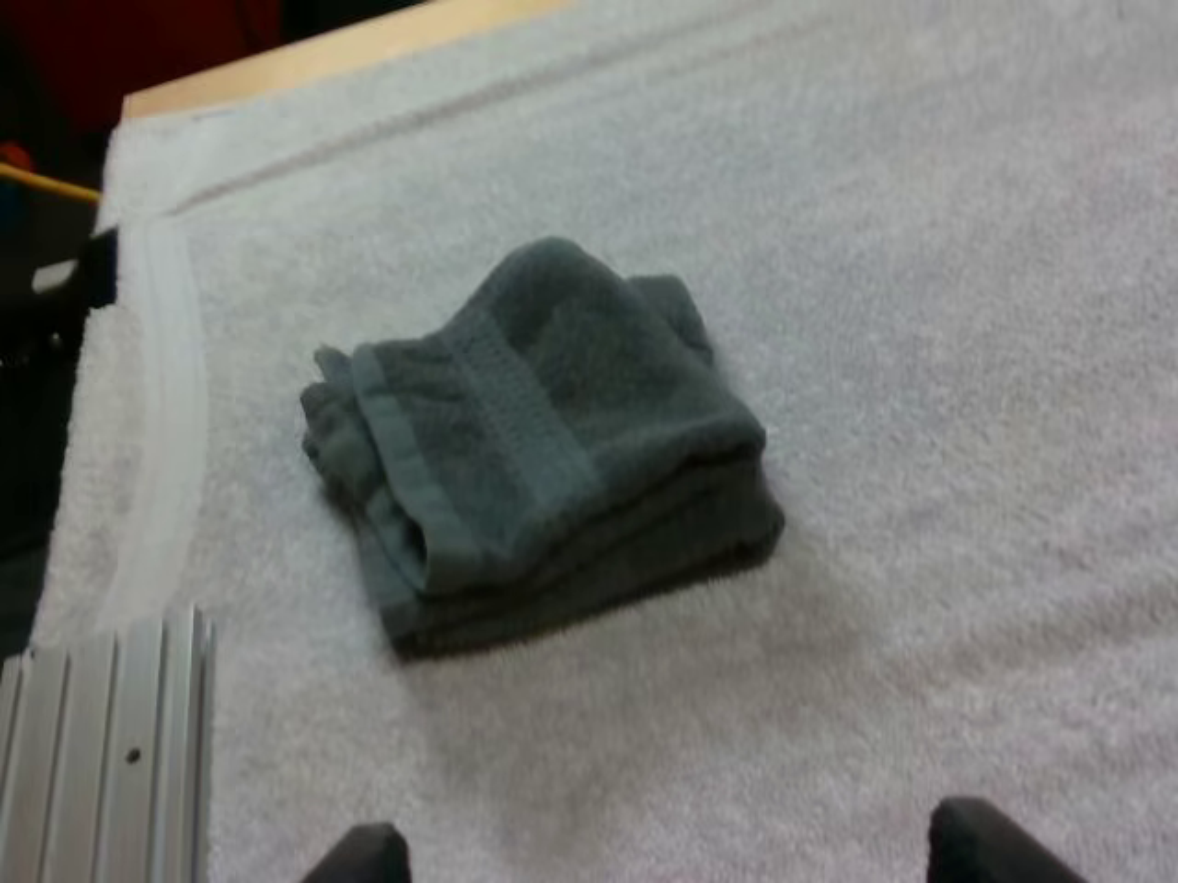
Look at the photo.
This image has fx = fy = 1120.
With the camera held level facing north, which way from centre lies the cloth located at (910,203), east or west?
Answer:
east
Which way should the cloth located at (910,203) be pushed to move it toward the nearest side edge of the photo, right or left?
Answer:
right
